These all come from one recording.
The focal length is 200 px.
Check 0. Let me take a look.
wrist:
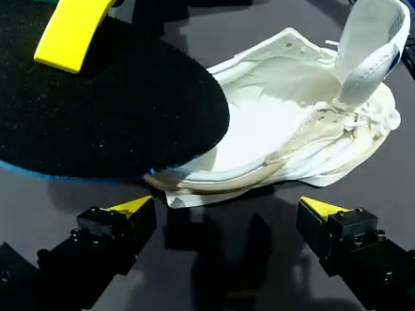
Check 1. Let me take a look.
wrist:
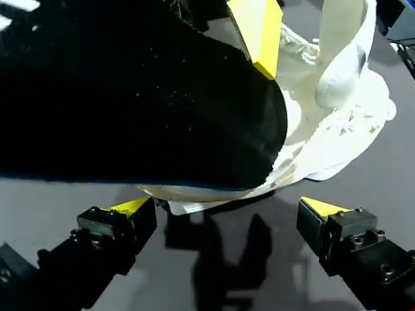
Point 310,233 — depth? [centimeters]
about 8.9 centimeters

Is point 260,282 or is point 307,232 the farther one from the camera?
point 260,282

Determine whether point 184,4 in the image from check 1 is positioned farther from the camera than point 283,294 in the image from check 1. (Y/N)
N

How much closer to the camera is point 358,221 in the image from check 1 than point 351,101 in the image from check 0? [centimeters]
2.4 centimeters

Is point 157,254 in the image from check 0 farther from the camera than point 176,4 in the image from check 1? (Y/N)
Y

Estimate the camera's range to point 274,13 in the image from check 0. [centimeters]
about 26.1 centimeters

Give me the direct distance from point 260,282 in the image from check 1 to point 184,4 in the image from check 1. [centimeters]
about 24.4 centimeters

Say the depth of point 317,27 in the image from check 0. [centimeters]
about 24.9 centimeters

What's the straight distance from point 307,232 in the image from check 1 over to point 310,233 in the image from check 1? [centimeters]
about 0.4 centimeters

